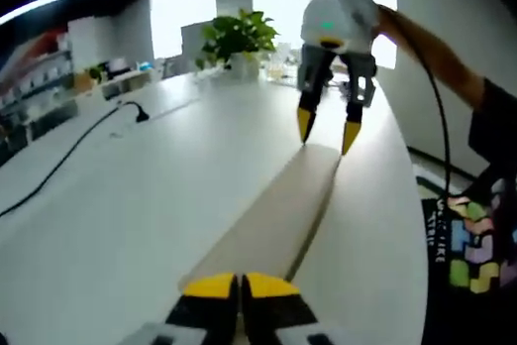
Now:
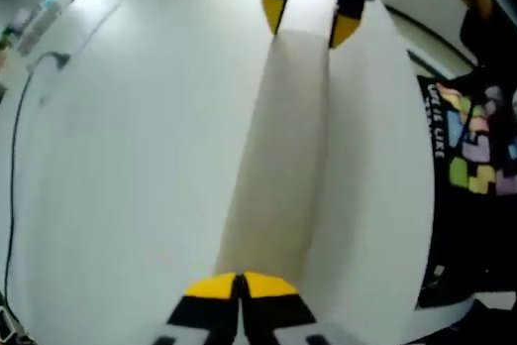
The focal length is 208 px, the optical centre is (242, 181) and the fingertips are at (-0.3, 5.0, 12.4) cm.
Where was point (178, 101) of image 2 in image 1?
[215, 174]
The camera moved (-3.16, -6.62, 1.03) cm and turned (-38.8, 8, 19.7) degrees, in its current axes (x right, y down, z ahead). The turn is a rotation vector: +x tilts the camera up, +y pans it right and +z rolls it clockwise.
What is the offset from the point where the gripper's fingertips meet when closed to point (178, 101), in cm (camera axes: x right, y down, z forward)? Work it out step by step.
Match in image 1: (215, 174)
Lens distortion: too large to triangulate
Estimated depth ≈ 18.5 cm
Right of the camera ≈ -6.2 cm
Down from the camera ≈ -7.8 cm
From the fingertips = (right, down, depth) − fingertips = (-6.2, -7.8, 18.5) − (-0.3, 5.0, 12.4) = (-5.9, -12.8, 6.1) cm
If I closed now, would that point be between the fingertips? no
